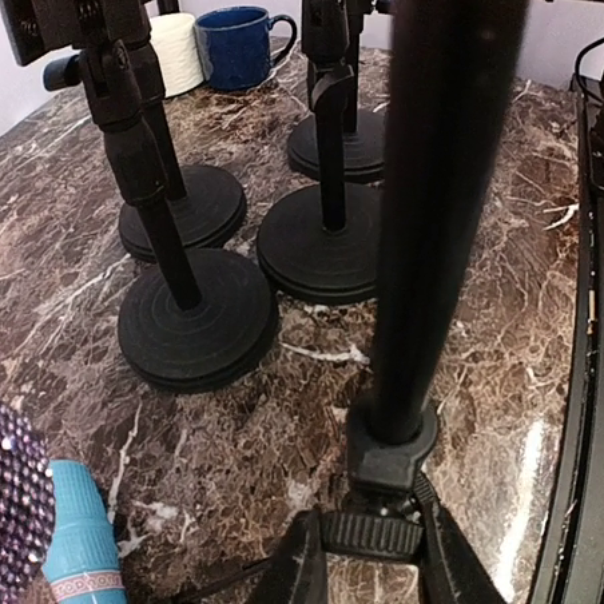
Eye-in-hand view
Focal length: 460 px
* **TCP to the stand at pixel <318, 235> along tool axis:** 0.242 m.
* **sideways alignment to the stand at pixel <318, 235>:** Left 0.035 m.
